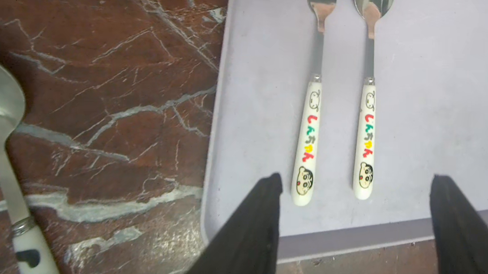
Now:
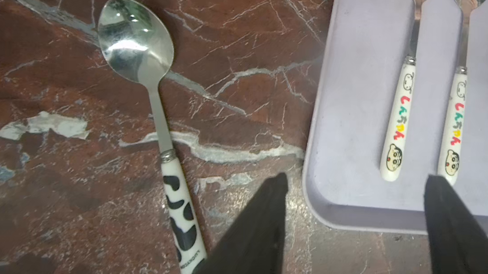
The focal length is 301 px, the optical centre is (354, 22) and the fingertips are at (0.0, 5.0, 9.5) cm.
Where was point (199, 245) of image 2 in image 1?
out of view
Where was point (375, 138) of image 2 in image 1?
[284, 163]
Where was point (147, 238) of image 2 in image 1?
out of view
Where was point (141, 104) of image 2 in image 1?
out of view
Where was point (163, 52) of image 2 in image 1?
[8, 103]
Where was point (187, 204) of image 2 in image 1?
out of view
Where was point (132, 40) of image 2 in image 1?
out of view
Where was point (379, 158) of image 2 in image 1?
[290, 184]
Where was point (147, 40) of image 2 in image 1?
out of view
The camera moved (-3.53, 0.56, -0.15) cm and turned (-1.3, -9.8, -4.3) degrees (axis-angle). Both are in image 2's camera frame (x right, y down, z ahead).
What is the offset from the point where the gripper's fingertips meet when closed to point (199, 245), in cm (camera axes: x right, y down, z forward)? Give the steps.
In image 1: out of view, so can't triangulate
Estimated depth ≈ 19.1 cm
Right of the camera ≈ -9.8 cm
Down from the camera ≈ 13.3 cm
From the fingertips = (right, down, depth) - fingertips = (-9.8, 13.3, 19.1) - (0.0, 5.0, 9.5) = (-9.8, 8.3, 9.6) cm
Between the fingers? no
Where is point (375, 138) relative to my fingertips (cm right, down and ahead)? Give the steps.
In image 1: (284, 163)
Lens distortion: small
Corrected for the turn = (284, 163) rotated by (1.3, 9.8, 4.3) degrees = (327, 148)
Parallax in x = 327 - 375 = -48 px
Pixels from centre = 327 - 354 = -27 px
Depth = (focal length × move right - pixels from centre × move ahead) / parallax = (301 × (-3.53) - (-27) × (-0.15)) / (-48) = (-1062.53 - 4.05) / (-48) = -1066.58 / (-48) = 22.2 cm
Right of the camera ≈ 1.6 cm
Down from the camera ≈ 8.0 cm
From the fingertips = (right, down, depth) - fingertips = (1.6, 8.0, 22.2) - (0.0, 5.0, 9.5) = (1.6, 3.0, 12.7) cm
Between the fingers? no
